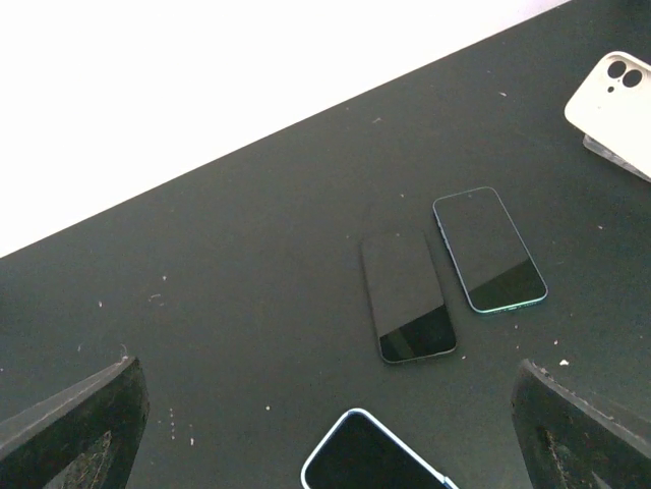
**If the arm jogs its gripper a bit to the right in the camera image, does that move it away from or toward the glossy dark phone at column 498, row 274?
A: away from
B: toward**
B: toward

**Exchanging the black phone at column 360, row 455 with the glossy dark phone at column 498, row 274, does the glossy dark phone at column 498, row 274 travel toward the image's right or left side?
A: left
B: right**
A: left

